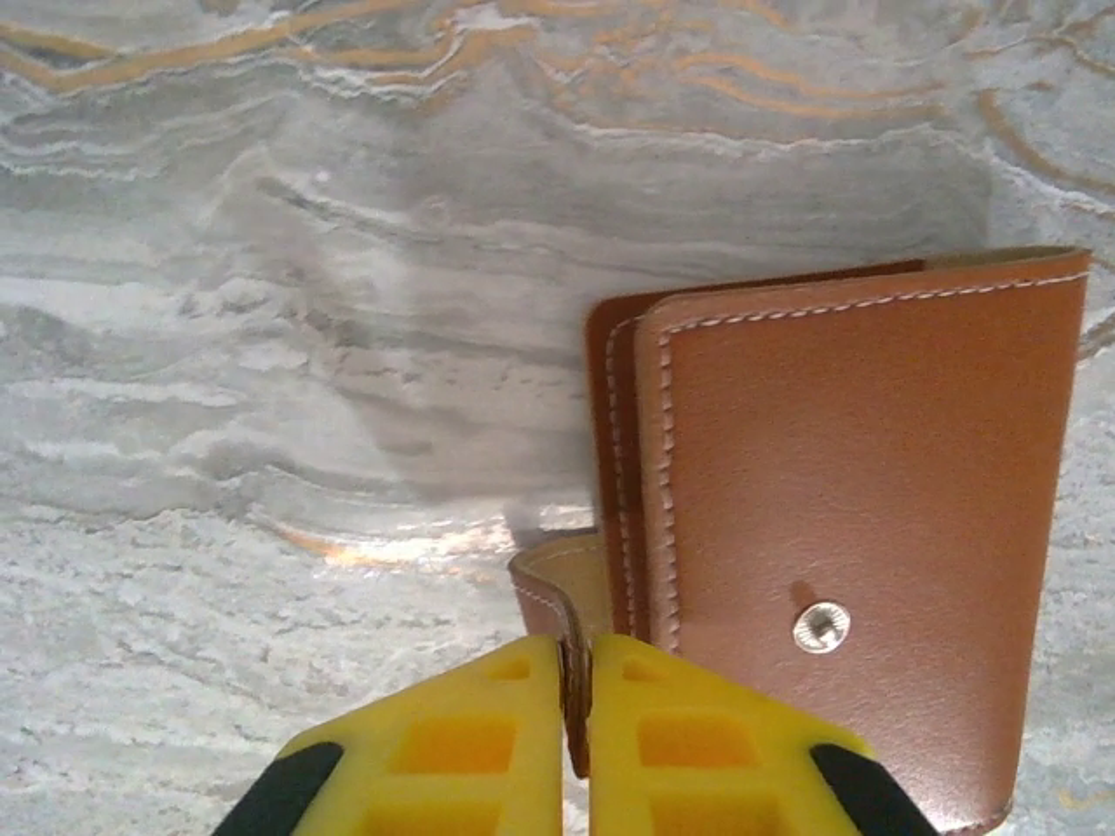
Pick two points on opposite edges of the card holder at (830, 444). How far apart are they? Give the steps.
Real size: about 7.4 cm
Edges: (600, 481), (1046, 546)
Apparent size = sqrt((1046 - 600)^2 + (546 - 481)^2) = 451 px
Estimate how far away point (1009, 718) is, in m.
0.12
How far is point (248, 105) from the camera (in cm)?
9.5
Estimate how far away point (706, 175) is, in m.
0.11
